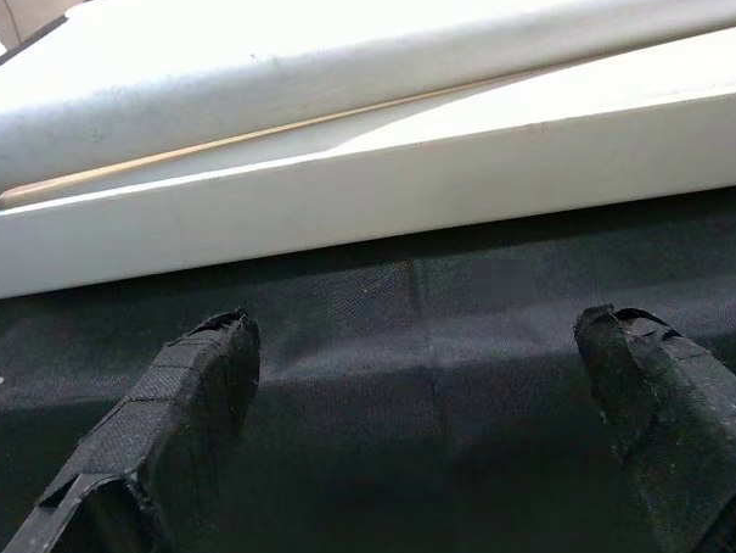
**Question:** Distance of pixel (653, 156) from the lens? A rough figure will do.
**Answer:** 0.15 m.

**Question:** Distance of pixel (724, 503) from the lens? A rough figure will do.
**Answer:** 0.06 m.

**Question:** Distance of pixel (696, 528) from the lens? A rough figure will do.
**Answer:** 0.07 m.

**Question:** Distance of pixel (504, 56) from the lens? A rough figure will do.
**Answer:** 0.15 m.

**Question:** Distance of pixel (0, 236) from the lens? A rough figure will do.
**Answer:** 0.17 m.

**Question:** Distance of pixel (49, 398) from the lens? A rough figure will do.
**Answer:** 0.16 m.

